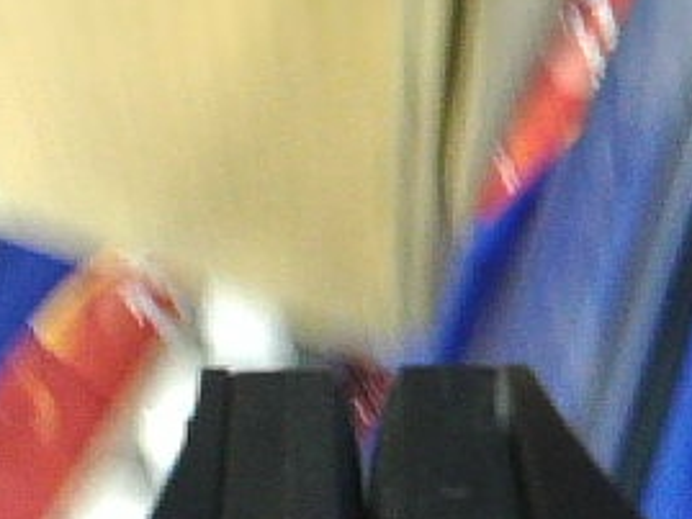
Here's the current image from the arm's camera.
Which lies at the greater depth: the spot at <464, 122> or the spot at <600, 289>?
I'd go with the spot at <600, 289>.
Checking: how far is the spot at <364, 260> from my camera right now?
Somewhere near 28.0 cm.
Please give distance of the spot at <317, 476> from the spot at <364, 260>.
18.1 cm
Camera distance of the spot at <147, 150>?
Approximately 27.2 cm.
